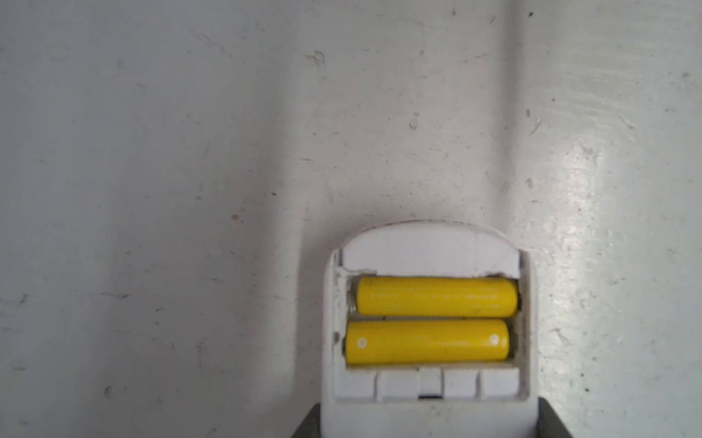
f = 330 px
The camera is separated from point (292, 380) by 113 millimeters.
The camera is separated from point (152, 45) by 126 millimeters.
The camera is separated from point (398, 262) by 76 millimeters.
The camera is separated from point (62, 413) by 127 millimeters.
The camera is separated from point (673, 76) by 93 millimeters.
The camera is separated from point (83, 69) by 130 millimeters.
